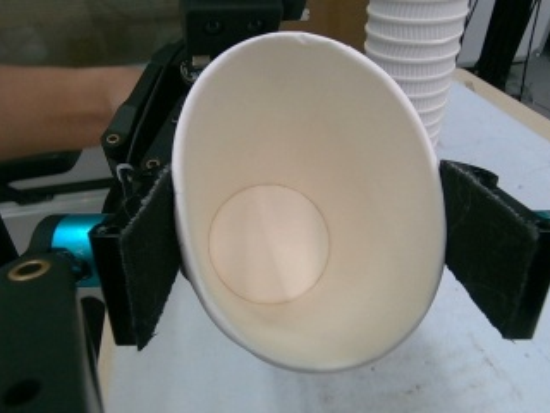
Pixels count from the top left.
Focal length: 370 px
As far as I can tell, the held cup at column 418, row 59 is 11.3 inches from the camera.
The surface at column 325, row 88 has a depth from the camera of 4.8 inches.
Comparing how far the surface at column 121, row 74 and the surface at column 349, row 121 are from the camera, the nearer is the surface at column 349, row 121.
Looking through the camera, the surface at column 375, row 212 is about 5.3 inches away.
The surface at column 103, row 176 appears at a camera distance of 61.2 inches.
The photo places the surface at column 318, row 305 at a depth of 5.2 inches.
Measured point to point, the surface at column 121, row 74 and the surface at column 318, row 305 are 8.6 inches apart.
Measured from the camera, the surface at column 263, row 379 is 10.1 inches away.
